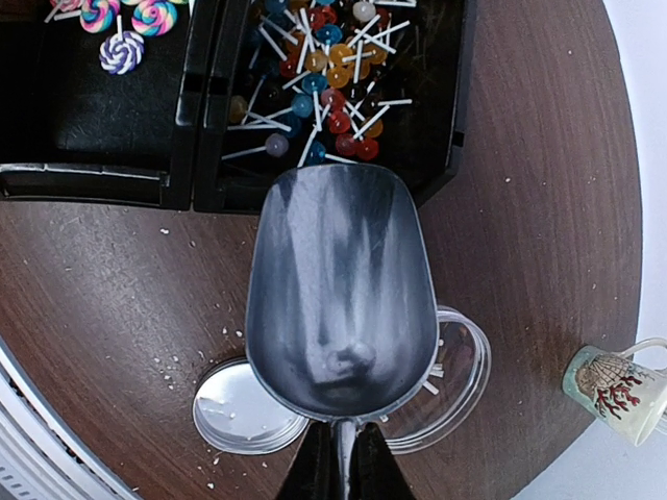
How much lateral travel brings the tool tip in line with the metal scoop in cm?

left by 0.1

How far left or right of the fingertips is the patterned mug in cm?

right by 32.9

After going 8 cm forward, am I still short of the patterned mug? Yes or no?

Yes

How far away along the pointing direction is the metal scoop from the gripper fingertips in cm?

3.1

